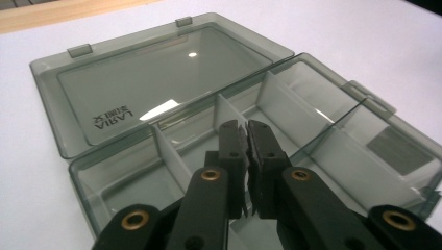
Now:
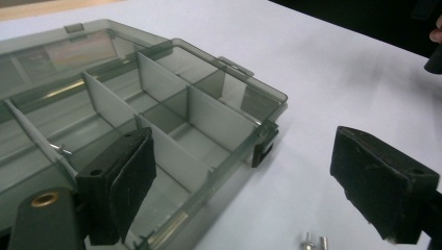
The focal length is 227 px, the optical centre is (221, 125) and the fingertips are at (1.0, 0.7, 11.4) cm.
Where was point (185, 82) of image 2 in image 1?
[323, 119]
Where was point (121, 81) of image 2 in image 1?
[241, 97]
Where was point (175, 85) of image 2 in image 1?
[308, 118]
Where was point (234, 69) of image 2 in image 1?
[372, 101]
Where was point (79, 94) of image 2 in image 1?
[205, 111]
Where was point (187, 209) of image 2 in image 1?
out of view
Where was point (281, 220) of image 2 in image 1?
out of view
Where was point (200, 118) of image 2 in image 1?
[324, 154]
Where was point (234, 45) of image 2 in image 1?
[348, 54]
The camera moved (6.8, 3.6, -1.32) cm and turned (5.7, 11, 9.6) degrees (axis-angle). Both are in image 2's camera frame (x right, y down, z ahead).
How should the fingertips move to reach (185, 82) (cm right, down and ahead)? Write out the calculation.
Match in image 1: (323, 119)
Lens distortion: small
Without the rotation = (323, 119) rotated by (-5.7, -11, -9.6) degrees = (274, 129)
Disparity in x = 274 - 185 = 89 px
Pixels from centre = 274 - 221 = 53 px
Depth = (focal length * move right - pixels from centre * move ahead) / disparity = (227 * 6.8 - 53 * (-1.32)) / 89 = (1543.6 - (-69.96)) / 89 = 1613.56 / 89 = 18.1 cm
Right of the camera = (x - centre x) * depth / focal length = (185 - 221) * 18.1 / 227 = -2.9 cm
Down from the camera = (y - centre y) * depth / focal length = (82 - 125) * 18.1 / 227 = -3.4 cm
From the fingertips = (right, down, depth) - fingertips = (-2.9, -3.4, 18.1) - (1.0, 0.7, 11.4) = (-3.9, -4.1, 6.7) cm
Between the fingers? no
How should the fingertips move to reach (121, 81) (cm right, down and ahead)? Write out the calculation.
Match in image 1: (241, 97)
Lens distortion: small
Without the rotation = (241, 97) rotated by (-5.7, -11, -9.6) degrees = (194, 120)
Disparity in x = 194 - 121 = 73 px
Pixels from centre = 194 - 221 = -27 px
Depth = (focal length * move right - pixels from centre * move ahead) / disparity = (227 * 6.8 - (-27) * (-1.32)) / 73 = (1543.6 - 35.64) / 73 = 1507.96 / 73 = 20.7 cm
Right of the camera = (x - centre x) * depth / focal length = (121 - 221) * 20.7 / 227 = -9.1 cm
Down from the camera = (y - centre y) * depth / focal length = (81 - 125) * 20.7 / 227 = -4.0 cm
From the fingertips = (right, down, depth) - fingertips = (-9.1, -4.0, 20.7) - (1.0, 0.7, 11.4) = (-10.1, -4.7, 9.3) cm
Between the fingers? no
